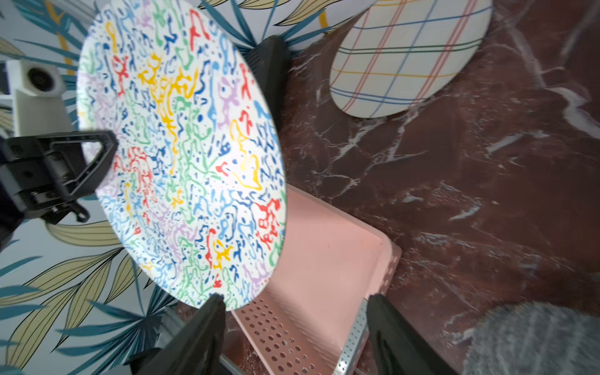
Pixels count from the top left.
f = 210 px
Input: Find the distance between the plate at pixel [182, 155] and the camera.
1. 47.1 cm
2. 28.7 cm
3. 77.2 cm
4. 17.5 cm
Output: 4. 17.5 cm
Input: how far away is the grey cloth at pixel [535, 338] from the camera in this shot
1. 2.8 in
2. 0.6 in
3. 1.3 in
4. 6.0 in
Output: 4. 6.0 in
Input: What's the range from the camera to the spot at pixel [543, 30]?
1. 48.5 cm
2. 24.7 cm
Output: 2. 24.7 cm
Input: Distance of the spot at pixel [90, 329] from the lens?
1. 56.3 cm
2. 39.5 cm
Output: 1. 56.3 cm
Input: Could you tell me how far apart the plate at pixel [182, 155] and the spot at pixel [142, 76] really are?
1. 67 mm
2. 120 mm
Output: 1. 67 mm
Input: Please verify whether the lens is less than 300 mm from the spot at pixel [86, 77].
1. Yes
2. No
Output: 1. Yes
